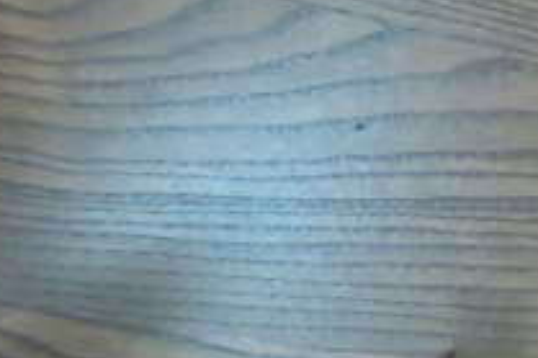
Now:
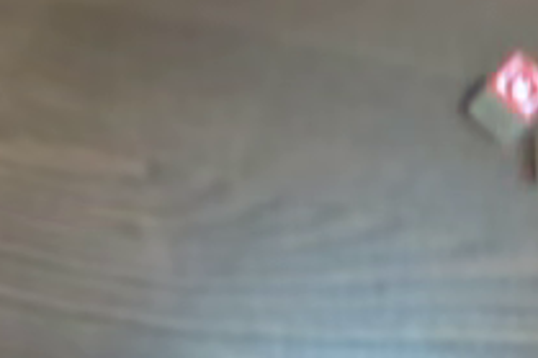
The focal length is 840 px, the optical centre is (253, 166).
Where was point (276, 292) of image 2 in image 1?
[215, 133]
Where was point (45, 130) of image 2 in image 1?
out of view
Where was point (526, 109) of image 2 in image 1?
out of view
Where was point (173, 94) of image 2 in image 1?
out of view
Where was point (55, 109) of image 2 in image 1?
out of view
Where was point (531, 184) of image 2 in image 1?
out of view
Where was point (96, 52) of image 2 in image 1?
out of view
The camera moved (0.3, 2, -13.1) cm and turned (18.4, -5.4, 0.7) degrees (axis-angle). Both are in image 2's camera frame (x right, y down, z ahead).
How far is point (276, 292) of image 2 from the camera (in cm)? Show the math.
In image 1: (215, 133)
Lens distortion: small
Corrected for the turn = (215, 133) rotated by (-18.4, 5.4, -0.7) degrees = (296, 409)
Parallax in y = 409 − 292 = 117 px
Pixels from centre = 409 − 166 = 243 px
Depth = (focal length × move down − pixels from centre × move ahead) / parallax = (840 × 2 − 243 × (-13.1)) / 117 = (1680 − (-3183.3)) / 117 = 4863.3 / 117 = 41.6 cm
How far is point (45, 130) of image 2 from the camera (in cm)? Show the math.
In image 1: out of view, so can't triangulate
Estimated depth ≈ 42.5 cm
